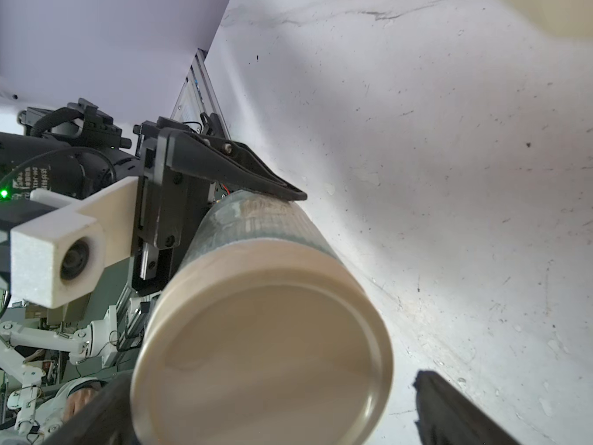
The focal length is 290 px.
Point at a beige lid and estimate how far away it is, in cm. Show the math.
Position in the image: (263, 372)
Edges: (137, 362), (392, 366)
Apparent size = sqrt((392 - 137)^2 + (366 - 362)^2) = 255 px
Real size ≈ 7.5 cm
Distance from the camera = focal length * real size / apparent size = 290 * 7.5 / 255 = 8.5 cm
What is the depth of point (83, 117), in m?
0.270
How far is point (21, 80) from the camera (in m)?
0.616
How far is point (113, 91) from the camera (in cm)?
70.2
